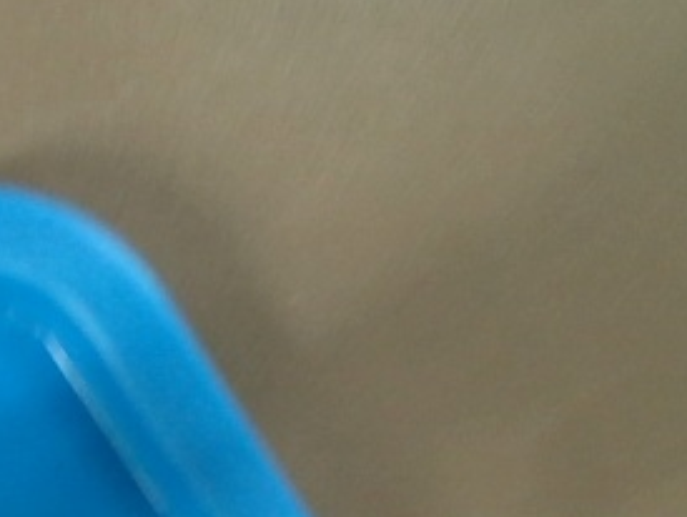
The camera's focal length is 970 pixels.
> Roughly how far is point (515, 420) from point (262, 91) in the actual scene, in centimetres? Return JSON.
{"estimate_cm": 8.3}
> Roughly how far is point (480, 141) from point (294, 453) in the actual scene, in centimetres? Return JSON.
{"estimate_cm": 7.1}
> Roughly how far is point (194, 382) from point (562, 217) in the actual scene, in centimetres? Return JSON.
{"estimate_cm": 8.6}
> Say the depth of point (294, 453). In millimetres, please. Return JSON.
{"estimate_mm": 194}
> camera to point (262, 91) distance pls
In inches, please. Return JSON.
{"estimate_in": 7.4}
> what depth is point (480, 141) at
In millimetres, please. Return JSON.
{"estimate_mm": 198}
